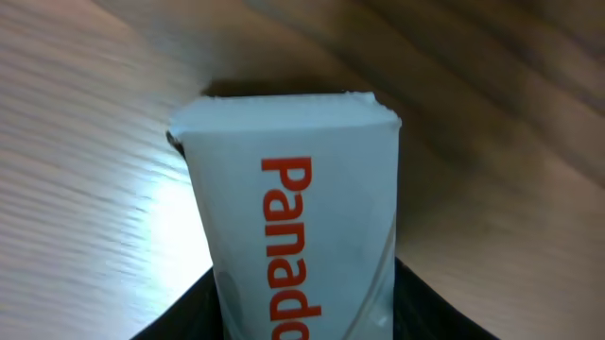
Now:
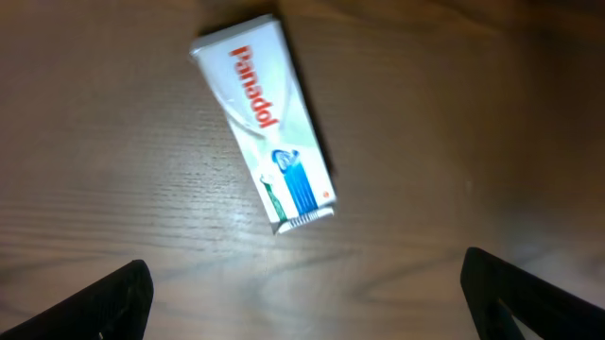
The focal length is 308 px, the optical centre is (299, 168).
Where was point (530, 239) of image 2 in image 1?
out of view
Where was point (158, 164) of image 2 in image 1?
out of view
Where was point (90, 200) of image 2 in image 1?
out of view
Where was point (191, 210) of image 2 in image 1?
out of view
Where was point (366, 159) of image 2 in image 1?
out of view
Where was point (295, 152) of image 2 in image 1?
out of view
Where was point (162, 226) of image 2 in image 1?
out of view
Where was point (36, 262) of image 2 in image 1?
out of view
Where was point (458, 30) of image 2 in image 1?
out of view
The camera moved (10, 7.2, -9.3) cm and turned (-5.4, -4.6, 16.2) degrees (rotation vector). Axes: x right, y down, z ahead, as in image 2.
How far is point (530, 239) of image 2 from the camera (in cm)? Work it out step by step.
Same point in image 1: out of view, so can't triangulate
Depth by eye ≈ 27.9 cm
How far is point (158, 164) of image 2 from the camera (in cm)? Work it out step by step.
Same point in image 1: out of view, so can't triangulate
Depth by eye ≈ 21.9 cm
